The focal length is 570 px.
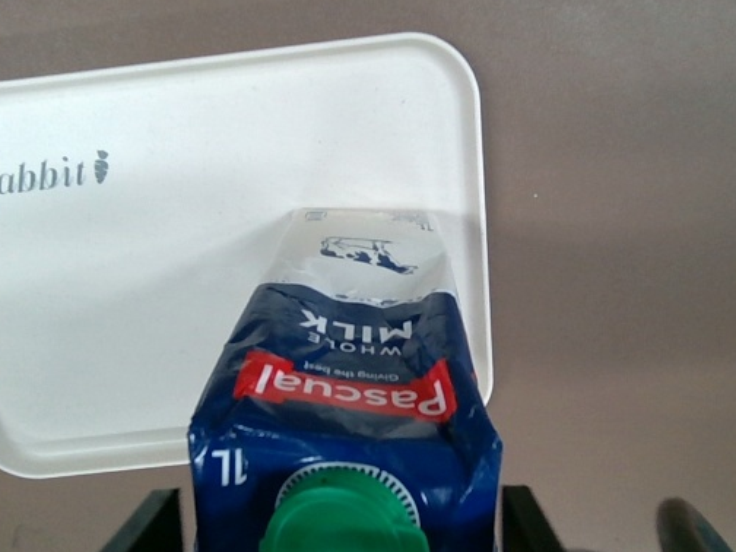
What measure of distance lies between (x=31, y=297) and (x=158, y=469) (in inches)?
5.01

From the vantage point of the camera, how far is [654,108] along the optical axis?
0.289 meters

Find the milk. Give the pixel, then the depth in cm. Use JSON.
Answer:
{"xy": [346, 424], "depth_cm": 12.7}

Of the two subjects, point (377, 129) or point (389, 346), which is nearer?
point (389, 346)

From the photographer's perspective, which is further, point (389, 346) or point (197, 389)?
point (197, 389)

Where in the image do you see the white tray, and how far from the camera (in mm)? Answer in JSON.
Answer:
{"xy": [127, 275], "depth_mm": 310}

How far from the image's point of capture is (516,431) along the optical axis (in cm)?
34.6

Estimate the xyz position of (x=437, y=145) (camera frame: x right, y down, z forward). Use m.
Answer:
(0.035, -0.066, 0.289)

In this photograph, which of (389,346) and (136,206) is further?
(136,206)

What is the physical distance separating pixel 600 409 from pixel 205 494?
286 mm

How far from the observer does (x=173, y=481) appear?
0.352 metres

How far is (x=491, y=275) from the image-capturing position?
1.035 ft

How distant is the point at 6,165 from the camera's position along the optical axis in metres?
0.292

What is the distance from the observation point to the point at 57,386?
1.084ft

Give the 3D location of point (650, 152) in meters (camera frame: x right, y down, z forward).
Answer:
(0.149, -0.065, 0.295)

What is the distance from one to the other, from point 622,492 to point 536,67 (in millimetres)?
271

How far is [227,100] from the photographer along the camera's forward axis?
283 mm

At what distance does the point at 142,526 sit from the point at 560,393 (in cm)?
27.0

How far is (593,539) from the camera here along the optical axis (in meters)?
0.372
